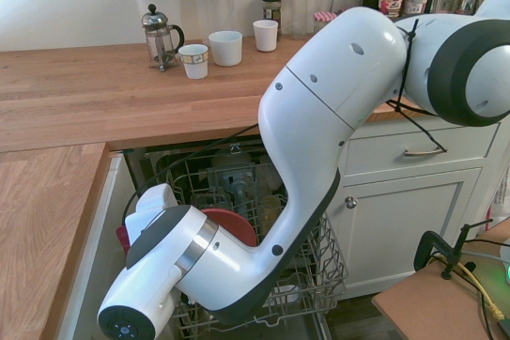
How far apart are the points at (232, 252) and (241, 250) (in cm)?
1.8
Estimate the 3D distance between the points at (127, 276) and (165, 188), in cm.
19.3
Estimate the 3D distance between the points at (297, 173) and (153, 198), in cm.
30.6
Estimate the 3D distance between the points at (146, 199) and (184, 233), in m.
0.179
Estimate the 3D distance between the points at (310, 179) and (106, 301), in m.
0.285
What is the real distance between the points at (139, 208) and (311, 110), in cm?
36.5
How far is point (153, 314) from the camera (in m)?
0.424
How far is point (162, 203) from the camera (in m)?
0.574
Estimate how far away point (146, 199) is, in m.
0.584
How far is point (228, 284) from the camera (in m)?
0.452
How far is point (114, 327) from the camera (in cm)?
42.6
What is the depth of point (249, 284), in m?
0.457
